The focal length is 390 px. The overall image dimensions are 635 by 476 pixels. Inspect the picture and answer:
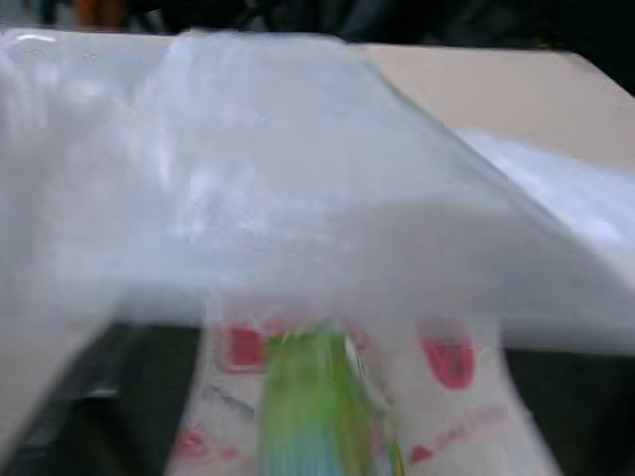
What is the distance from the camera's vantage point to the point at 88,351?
2.54 inches

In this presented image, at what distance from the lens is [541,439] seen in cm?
7.9

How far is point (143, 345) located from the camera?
67 millimetres

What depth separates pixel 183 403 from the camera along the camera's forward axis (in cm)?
8.1
